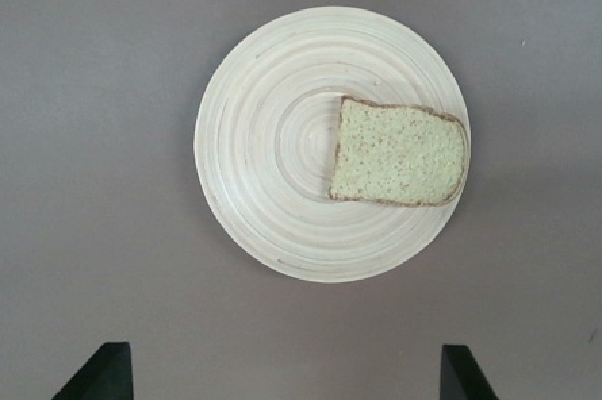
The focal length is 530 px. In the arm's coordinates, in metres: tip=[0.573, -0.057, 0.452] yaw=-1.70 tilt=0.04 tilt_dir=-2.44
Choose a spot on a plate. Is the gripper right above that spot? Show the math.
Plate: pixel (268, 137)
Going straight down, the gripper lands at: (300, 189)
Error right in the image ≈ -0.034 m
Error up in the image ≈ 0.060 m
Image right, in the arm's axes = (cos(yaw), sin(yaw)) = (cos(-1.70), sin(-1.70)) = (-0.129, -0.992)
Image up, in the arm's axes = (-sin(yaw), cos(yaw)) = (0.992, -0.129)
Move = error right × image right + error up × image up = -0.034 × (-0.129, -0.992) + 0.060 × (0.992, -0.129) = (0.064, 0.026) m
New position = tip + move = (0.573, -0.057) + (0.064, 0.026) = (0.637, -0.031) m
Length of the move = √(0.064² + 0.026²) = 0.069 m
Lined up (within 0.02 m)? 0.069 ≥ 0.02, so no
